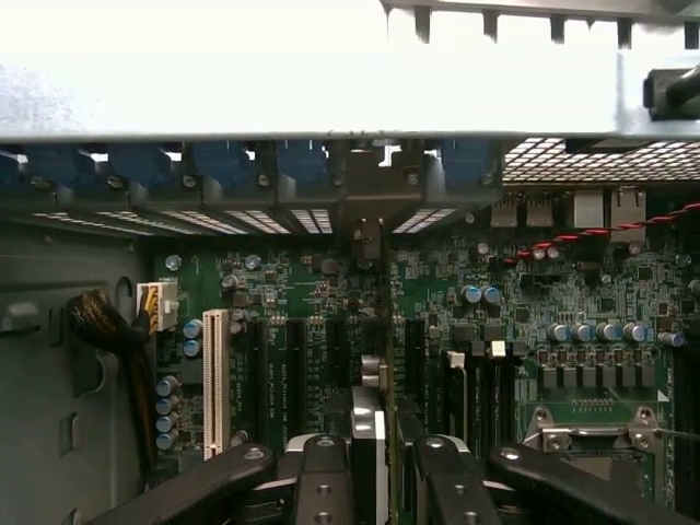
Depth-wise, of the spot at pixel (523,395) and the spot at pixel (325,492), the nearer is the spot at pixel (325,492).
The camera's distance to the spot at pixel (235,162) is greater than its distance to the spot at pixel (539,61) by 3cm.
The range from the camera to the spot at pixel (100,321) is 16cm.
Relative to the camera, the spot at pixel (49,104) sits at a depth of 7cm.
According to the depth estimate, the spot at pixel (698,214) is 23cm from the camera.
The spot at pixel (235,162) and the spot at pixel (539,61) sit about 7cm from each other.
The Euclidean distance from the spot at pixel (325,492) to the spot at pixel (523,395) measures 17cm.
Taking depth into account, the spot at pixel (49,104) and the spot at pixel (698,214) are 28cm apart.
